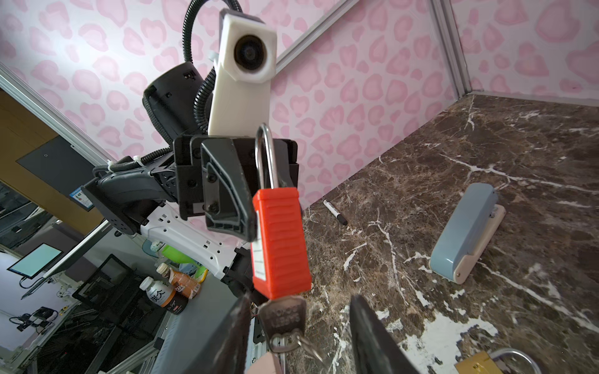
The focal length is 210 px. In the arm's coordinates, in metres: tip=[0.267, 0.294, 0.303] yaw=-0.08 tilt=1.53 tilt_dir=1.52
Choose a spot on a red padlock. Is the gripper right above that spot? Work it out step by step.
Red padlock: pixel (279, 240)
Where the gripper would land: (295, 307)
Error right in the picture ~ 0.009 m, after correcting for the viewing angle (in raw pixels, the point is left of the landing spot)
Error up in the picture ~ 0.014 m
Picture right, in the arm's axes = (cos(yaw), sin(yaw)) = (cos(-0.08), sin(-0.08)) = (0.997, -0.080)
Picture up, in the arm's axes = (-sin(yaw), cos(yaw)) = (0.080, 0.997)
Move = error right * picture right + error up * picture up = 0.009 * (0.997, -0.080) + 0.014 * (0.080, 0.997) = (0.010, 0.013) m
Goal = tip + move = (0.267, 0.294) + (0.010, 0.013) = (0.277, 0.307) m
Distance to move = sqrt(0.010**2 + 0.013**2) = 0.016 m
Lined up (within 0.02 m)? 0.016 < 0.02, so yes
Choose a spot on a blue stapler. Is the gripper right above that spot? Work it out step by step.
Blue stapler: pixel (466, 233)
Where the gripper would land: (295, 307)
Error right in the picture ~ 0.136 m
Error up in the picture ~ 0.176 m
Picture right, in the arm's axes = (cos(yaw), sin(yaw)) = (cos(-0.08), sin(-0.08)) = (0.997, -0.080)
Picture up, in the arm's axes = (-sin(yaw), cos(yaw)) = (0.080, 0.997)
Move = error right * picture right + error up * picture up = 0.136 * (0.997, -0.080) + 0.176 * (0.080, 0.997) = (0.150, 0.165) m
Goal = tip + move = (0.267, 0.294) + (0.150, 0.165) = (0.417, 0.459) m
Distance to move = sqrt(0.150**2 + 0.165**2) = 0.223 m
Lined up (within 0.02 m)? 0.223 >= 0.02, so no
